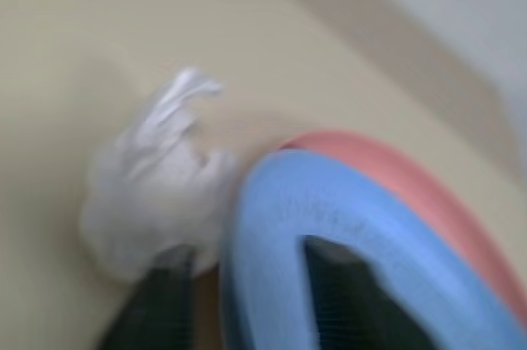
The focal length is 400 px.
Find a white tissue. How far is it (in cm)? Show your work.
Pixel: (157, 193)
Edge pixels: (94, 160), (229, 190)
Span in pixels = sqrt((229 - 94)^2 + (190 - 160)^2) = 138 px
Physical span: about 4.5 cm
Depth = focal length * physical span / span in pixels = 400 * 4.5 / 138 = 13.0 cm
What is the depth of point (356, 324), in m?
0.070
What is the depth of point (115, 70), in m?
0.188
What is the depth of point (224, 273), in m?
0.104
